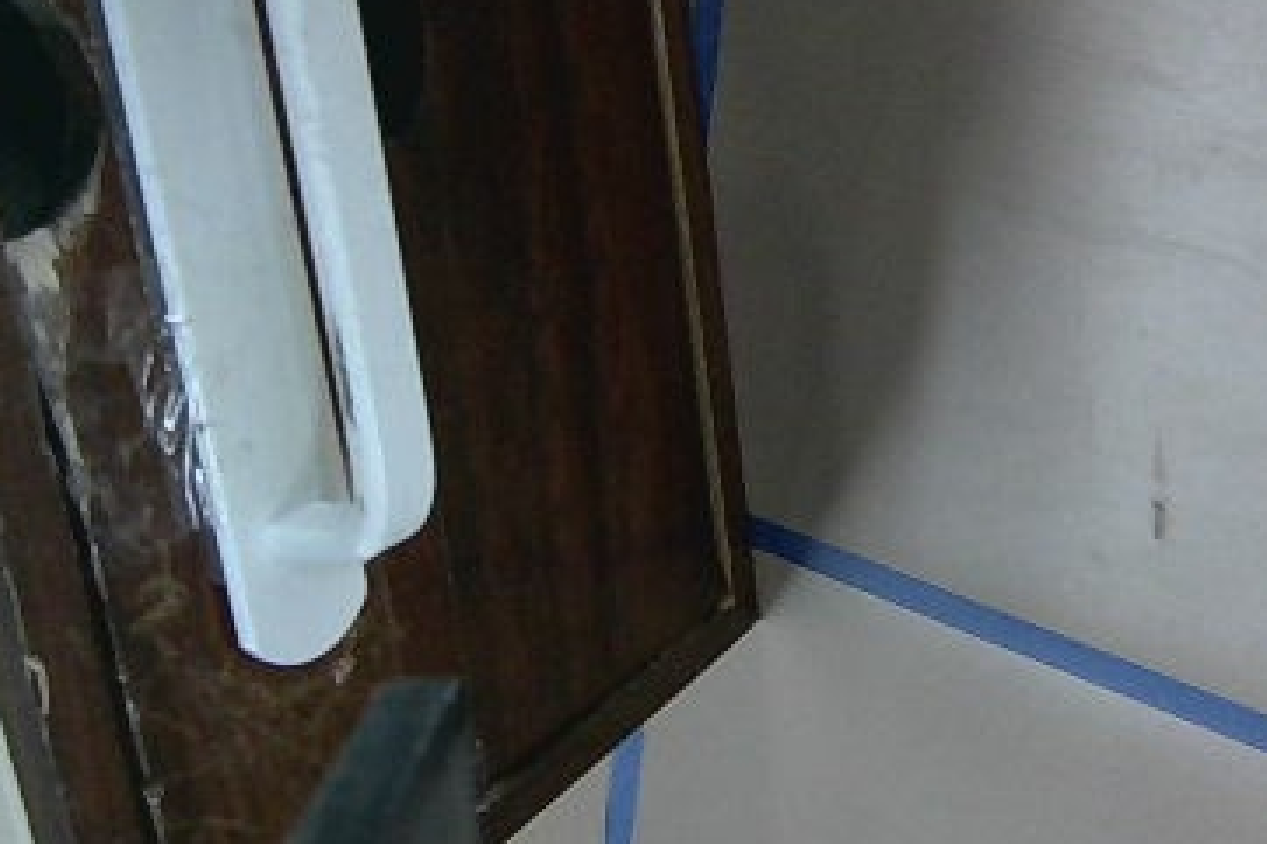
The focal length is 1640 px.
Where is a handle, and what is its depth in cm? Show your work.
Location: (302, 369)
Edge pixels: (122, 75), (359, 29)
Apparent size = sqrt((359 - 122)**2 + (75 - 29)**2) = 241 px
Physical size ~ 3.8 cm
Depth = focal length * physical size / apparent size = 1640 * 3.8 / 241 = 25.9 cm
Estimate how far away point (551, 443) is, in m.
0.360
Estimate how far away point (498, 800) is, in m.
0.345
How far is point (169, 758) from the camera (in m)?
0.271
